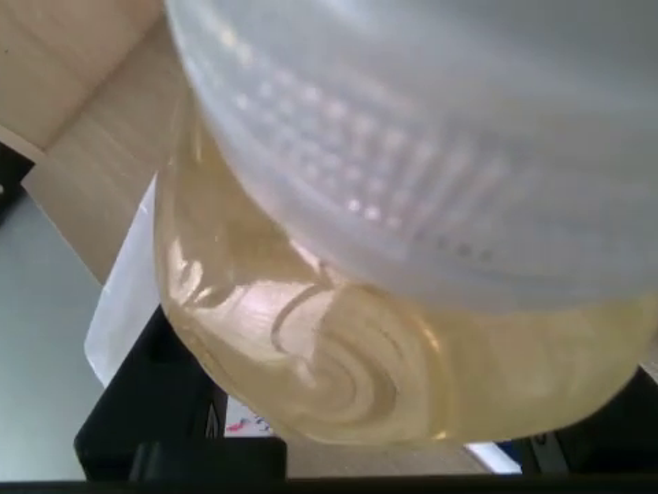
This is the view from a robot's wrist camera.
How much farther the spot at pixel (25,345) is than the spot at pixel (41,93) from the camera: 0.88m.
How much farther the spot at pixel (8,272) is than the spot at pixel (84,95) from the camera: 1.01m.
How much farther the spot at pixel (78,286) is than the spot at pixel (136,288) from the camera: 1.12m.
The z-distance from the camera to the spot at pixel (96,336) is 0.33m.
The direct distance between the spot at pixel (96,336) and the spot at pixel (25,345) works out to 1.45m.
The distance from the spot at pixel (41,93) to the spot at pixel (136,288) is 0.42m.
As the crow flies, the spot at pixel (78,286) to the spot at pixel (84,95) is 1.03m.
